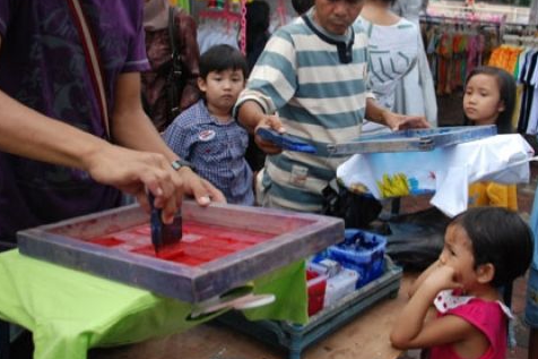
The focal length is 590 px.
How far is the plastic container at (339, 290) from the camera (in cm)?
189.3
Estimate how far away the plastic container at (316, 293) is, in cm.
175.7
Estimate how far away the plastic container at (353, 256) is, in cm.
207.6
